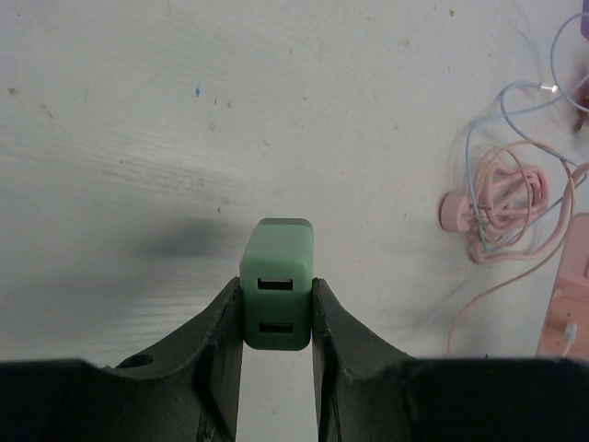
Q: An instruction says 'move ___ from the pink power strip to reach the green plug' in the camera's view. Which word would make it wrong, left or right? Format: JSON
A: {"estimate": "right"}
Q: Should the camera swing left or right to bring the pink power strip toward the centre of the view? Format: JSON
A: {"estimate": "right"}
Q: Would the lens need a shorter focus distance for the pink power strip than for the green plug? Format: JSON
A: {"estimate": "no"}
Q: If the true camera distance of the pink power strip were mistakenly recorded as the distance of the green plug, would the recorded value for the green plug be too low or too high? Format: JSON
A: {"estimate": "too high"}
